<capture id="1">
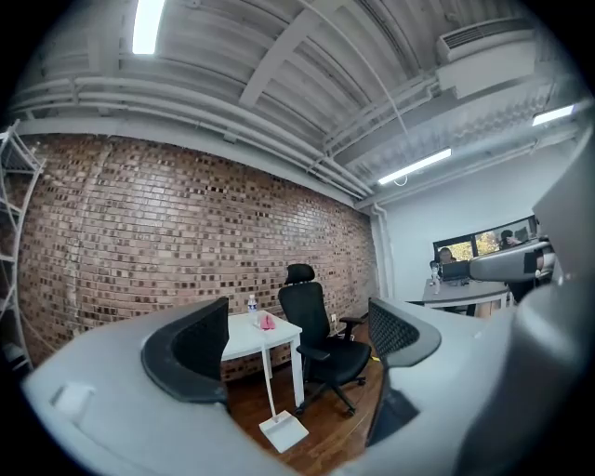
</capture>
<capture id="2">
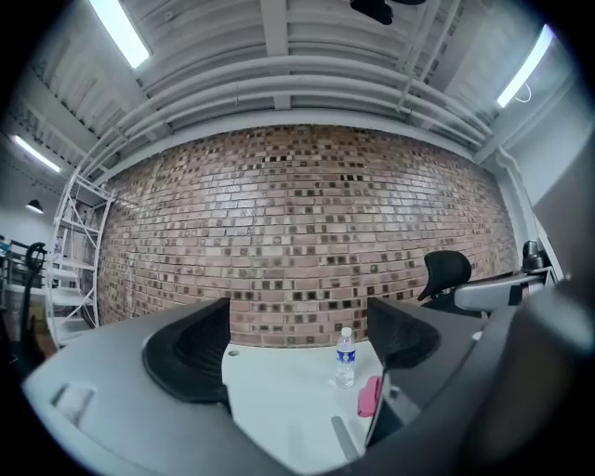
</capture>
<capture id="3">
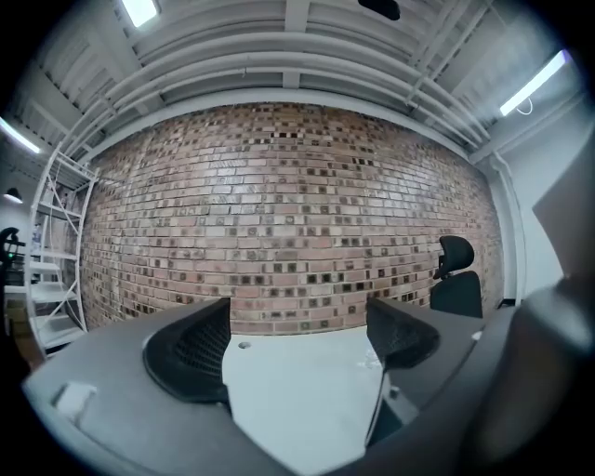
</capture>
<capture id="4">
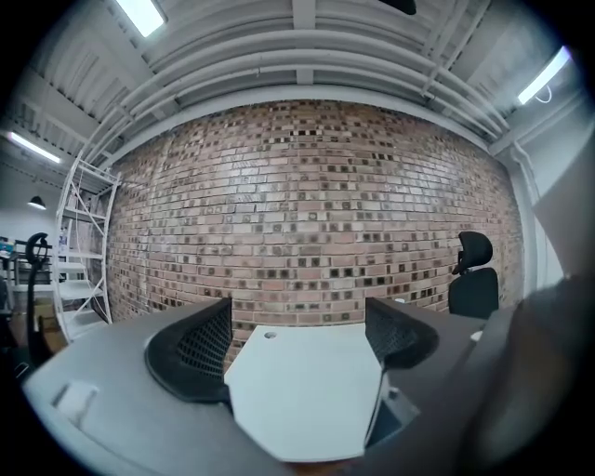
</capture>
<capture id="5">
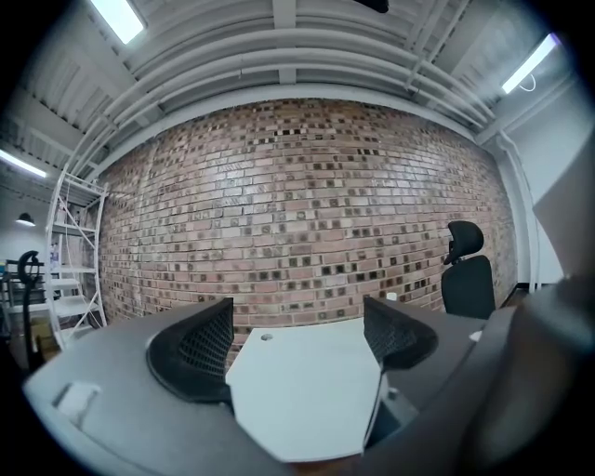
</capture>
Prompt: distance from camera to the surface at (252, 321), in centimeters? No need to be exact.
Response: 64 cm.

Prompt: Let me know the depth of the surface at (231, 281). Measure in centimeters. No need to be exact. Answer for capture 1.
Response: 114 cm.

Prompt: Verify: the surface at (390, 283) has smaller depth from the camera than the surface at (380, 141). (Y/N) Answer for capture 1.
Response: N.

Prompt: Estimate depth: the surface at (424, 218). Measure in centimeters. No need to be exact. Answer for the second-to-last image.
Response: 70 cm.

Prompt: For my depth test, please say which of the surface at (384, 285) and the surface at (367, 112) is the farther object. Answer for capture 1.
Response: The surface at (384, 285).

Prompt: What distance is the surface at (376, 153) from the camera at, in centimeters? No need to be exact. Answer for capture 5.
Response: 78 cm.

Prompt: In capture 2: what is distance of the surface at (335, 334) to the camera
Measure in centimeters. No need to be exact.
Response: 62 cm.

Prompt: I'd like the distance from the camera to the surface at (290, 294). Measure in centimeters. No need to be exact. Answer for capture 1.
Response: 108 cm.

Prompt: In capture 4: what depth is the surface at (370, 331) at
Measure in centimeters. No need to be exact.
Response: 8 cm.

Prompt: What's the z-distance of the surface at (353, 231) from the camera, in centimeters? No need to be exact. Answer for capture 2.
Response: 76 cm.

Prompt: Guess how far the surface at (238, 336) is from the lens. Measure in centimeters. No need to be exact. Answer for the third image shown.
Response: 55 cm.

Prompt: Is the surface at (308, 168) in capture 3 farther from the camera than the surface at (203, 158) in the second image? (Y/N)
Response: N.

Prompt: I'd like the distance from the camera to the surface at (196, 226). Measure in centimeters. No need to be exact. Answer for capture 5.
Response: 71 cm.

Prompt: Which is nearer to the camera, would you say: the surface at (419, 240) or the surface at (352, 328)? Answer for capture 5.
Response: The surface at (352, 328).

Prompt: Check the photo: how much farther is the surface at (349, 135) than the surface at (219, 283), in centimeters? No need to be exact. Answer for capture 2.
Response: 28 cm.

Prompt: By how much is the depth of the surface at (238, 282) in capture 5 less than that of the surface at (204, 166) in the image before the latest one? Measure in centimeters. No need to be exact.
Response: 12 cm.

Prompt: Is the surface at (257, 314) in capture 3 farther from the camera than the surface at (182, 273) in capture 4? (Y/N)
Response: N.

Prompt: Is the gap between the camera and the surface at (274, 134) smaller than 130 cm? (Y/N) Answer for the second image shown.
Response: Y.

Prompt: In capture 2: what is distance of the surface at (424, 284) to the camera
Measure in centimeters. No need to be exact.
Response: 67 cm.

